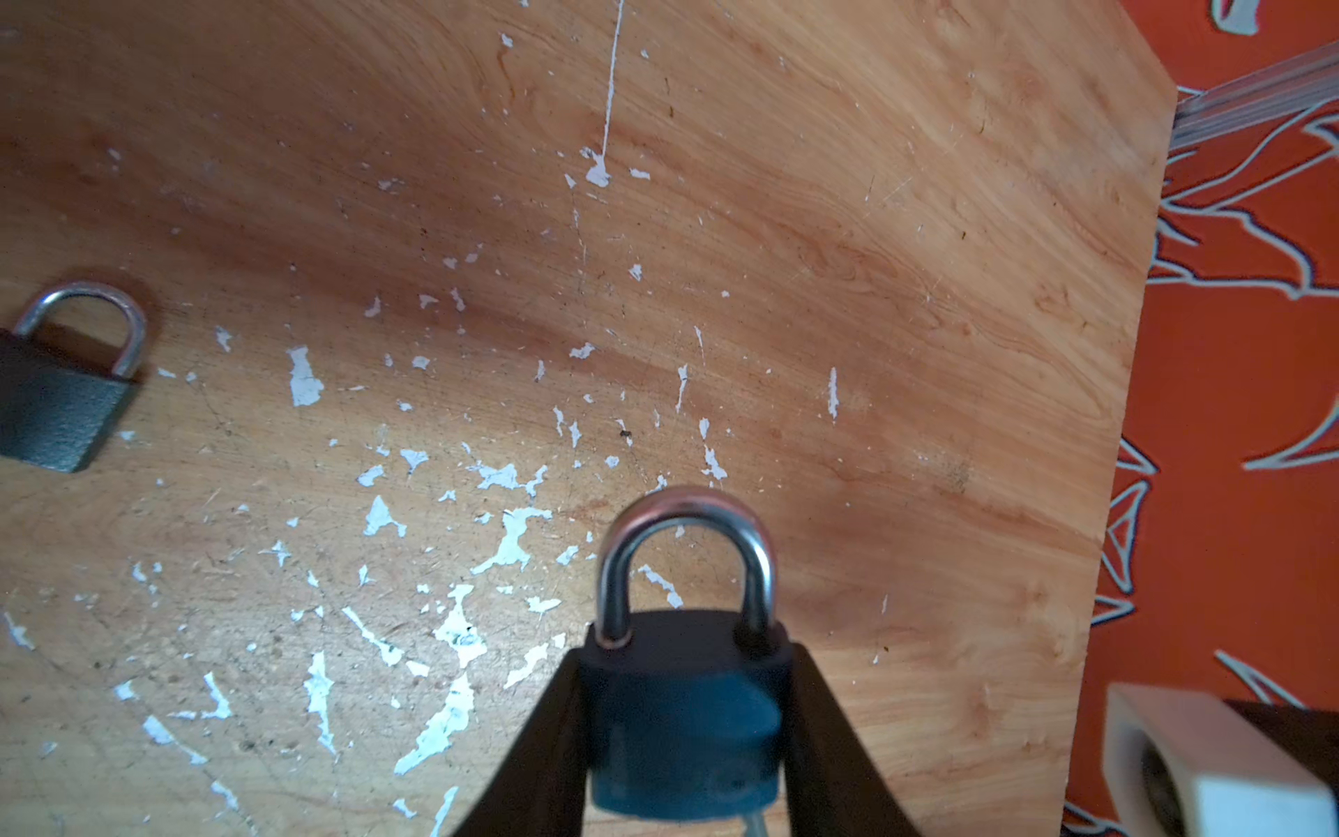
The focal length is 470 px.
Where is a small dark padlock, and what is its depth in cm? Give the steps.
Position in the image: (685, 675)
Endpoints: (585, 643), (790, 665)
Size in pixels = √((790 - 585)² + (665 - 643)²) = 206 px
Physical size ≈ 3.7 cm
Distance from the camera = focal length × physical size / size in pixels = 470 × 3.7 / 206 = 8.4 cm
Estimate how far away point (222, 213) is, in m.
0.158
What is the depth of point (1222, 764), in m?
0.092
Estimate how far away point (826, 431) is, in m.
0.284
